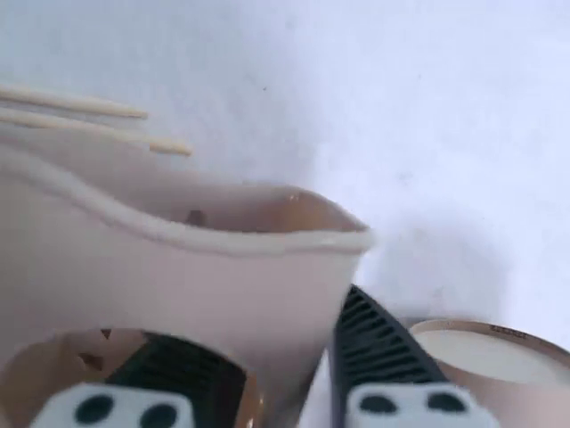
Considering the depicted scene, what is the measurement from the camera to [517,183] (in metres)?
0.153

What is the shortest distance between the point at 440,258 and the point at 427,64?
0.072 meters

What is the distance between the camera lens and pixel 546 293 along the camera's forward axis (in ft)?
0.534

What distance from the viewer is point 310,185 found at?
0.147m

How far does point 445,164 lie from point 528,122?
3.4 centimetres

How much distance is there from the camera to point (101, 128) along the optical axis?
0.137 metres

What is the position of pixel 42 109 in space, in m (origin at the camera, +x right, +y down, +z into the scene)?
(-0.084, -0.035, 0.135)

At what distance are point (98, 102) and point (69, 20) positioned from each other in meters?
0.027

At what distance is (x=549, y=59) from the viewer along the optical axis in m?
0.144

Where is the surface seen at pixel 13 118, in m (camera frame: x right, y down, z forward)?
(-0.093, -0.032, 0.134)

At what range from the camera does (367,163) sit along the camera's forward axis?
0.484 feet

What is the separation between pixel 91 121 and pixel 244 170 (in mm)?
54

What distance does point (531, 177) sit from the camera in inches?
6.01

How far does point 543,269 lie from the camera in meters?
0.161

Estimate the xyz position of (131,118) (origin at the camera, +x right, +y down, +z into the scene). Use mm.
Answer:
(-55, -33, 138)

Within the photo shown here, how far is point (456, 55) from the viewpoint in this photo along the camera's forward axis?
0.142m

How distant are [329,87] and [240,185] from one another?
47mm

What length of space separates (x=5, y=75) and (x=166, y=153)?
58mm
